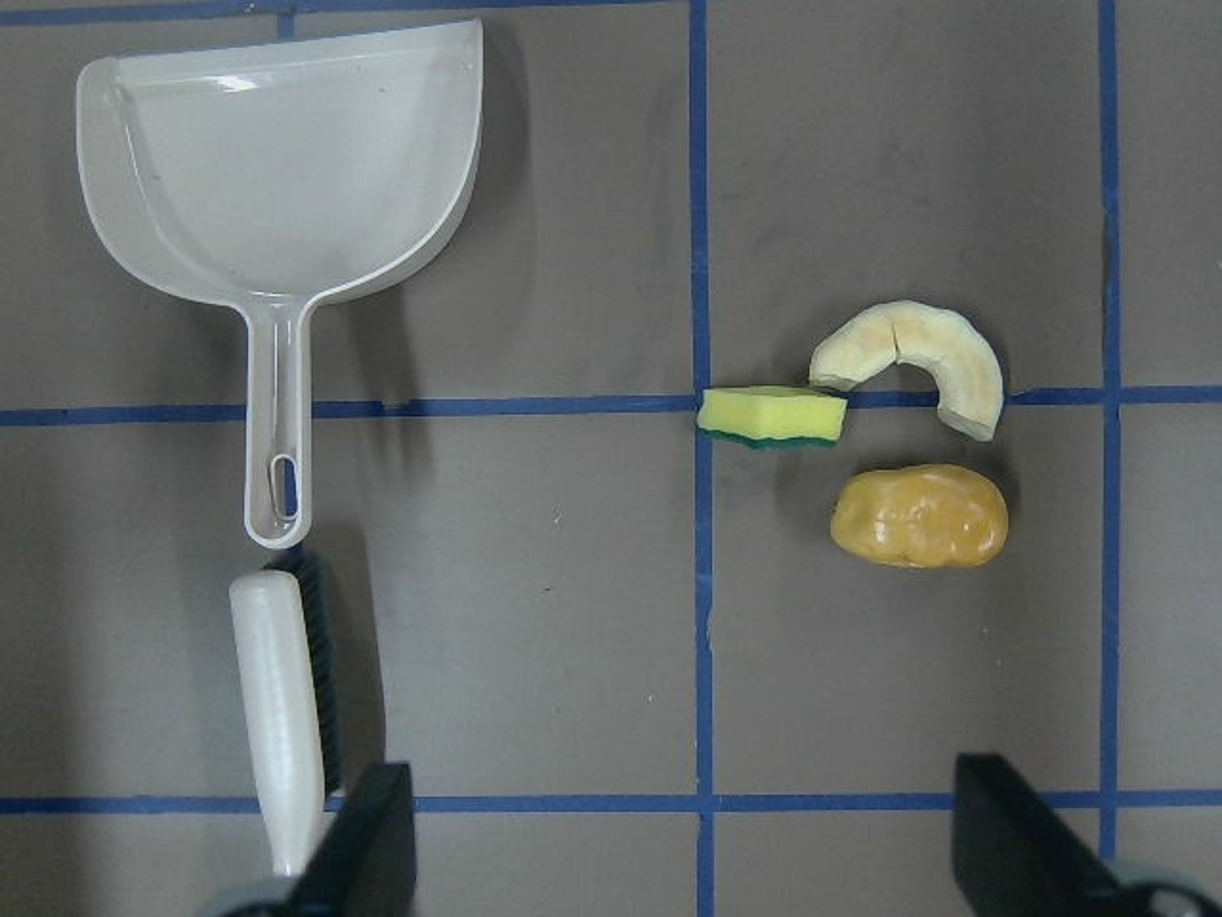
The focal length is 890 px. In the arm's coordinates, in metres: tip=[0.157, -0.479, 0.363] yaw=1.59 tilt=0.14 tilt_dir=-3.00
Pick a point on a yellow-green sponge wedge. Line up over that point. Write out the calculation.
Yellow-green sponge wedge: pixel (772, 415)
Going straight down, the gripper lands at: (653, 579)
Gap right in the picture ~ 0.066 m
Gap up in the picture ~ 0.092 m
Picture right, in the arm's axes = (cos(yaw), sin(yaw)) = (cos(1.59), sin(1.59)) = (-0.019, 1.000)
Picture up, in the arm's axes = (-sin(yaw), cos(yaw)) = (-1.000, -0.019)
Move = gap right * picture right + gap up * picture up = 0.066 * (-0.019, 1.000) + 0.092 * (-1.000, -0.019) = (-0.093, 0.064) m
Target = tip + move = (0.157, -0.479) + (-0.093, 0.064) = (0.064, -0.415) m
Length of the move = sqrt((-0.093)**2 + 0.064**2) = 0.113 m
Lined up to begin with (within 0.02 m)? 0.113 >= 0.02, so no
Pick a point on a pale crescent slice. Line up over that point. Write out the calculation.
Pale crescent slice: pixel (919, 358)
Going straight down, the gripper lands at: (653, 579)
Gap right in the picture ~ 0.152 m
Gap up in the picture ~ 0.123 m
Picture right, in the arm's axes = (cos(yaw), sin(yaw)) = (cos(1.59), sin(1.59)) = (-0.019, 1.000)
Picture up, in the arm's axes = (-sin(yaw), cos(yaw)) = (-1.000, -0.019)
Move = gap right * picture right + gap up * picture up = 0.152 * (-0.019, 1.000) + 0.123 * (-1.000, -0.019) = (-0.126, 0.150) m
Target = tip + move = (0.157, -0.479) + (-0.126, 0.150) = (0.031, -0.329) m
Length of the move = sqrt((-0.126)**2 + 0.150**2) = 0.196 m
Lined up to begin with (within 0.02 m)? 0.196 >= 0.02, so no
